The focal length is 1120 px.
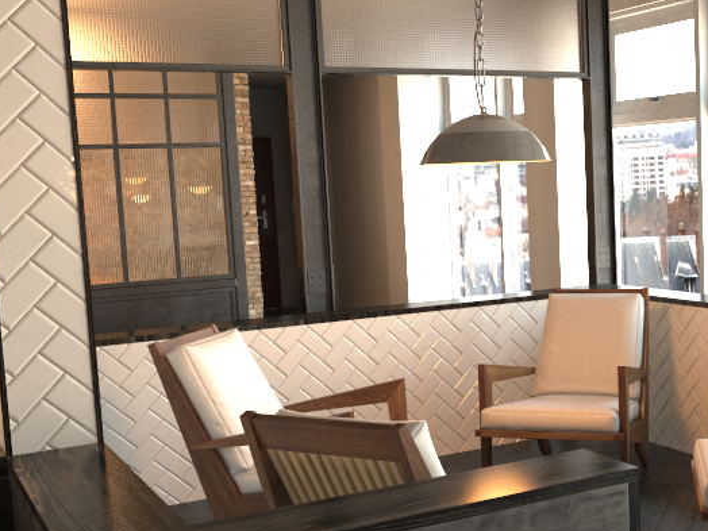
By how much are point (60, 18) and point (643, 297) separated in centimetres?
337

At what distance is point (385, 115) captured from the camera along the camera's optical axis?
10942 millimetres

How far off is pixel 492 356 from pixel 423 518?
3.98m

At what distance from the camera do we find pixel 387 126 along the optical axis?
35.9 feet

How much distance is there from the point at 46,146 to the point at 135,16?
128 inches

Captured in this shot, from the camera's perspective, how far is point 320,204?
21.8 ft

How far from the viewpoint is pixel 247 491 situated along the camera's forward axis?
4.57 metres

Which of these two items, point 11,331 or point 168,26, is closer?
point 11,331

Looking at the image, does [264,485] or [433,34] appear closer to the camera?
[264,485]

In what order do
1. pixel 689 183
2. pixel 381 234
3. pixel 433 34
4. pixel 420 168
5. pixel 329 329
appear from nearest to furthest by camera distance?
pixel 329 329 < pixel 433 34 < pixel 689 183 < pixel 420 168 < pixel 381 234

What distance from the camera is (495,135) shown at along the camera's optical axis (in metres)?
4.14

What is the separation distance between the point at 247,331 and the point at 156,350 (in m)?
1.11

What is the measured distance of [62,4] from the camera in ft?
10.4

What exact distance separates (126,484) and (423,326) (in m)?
3.43

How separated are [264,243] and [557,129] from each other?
6.59 meters

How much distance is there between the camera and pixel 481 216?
33.9 feet

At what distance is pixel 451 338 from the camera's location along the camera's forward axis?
614cm

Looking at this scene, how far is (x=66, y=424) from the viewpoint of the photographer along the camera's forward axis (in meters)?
3.22

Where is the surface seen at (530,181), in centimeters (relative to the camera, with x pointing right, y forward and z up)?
(133, 846, 64)

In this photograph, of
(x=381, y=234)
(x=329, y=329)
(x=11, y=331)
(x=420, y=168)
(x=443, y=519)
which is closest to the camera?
(x=443, y=519)

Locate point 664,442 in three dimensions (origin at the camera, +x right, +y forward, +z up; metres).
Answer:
(1.68, 5.92, -0.97)

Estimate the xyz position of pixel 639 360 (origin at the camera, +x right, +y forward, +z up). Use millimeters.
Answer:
(1403, 5403, -467)
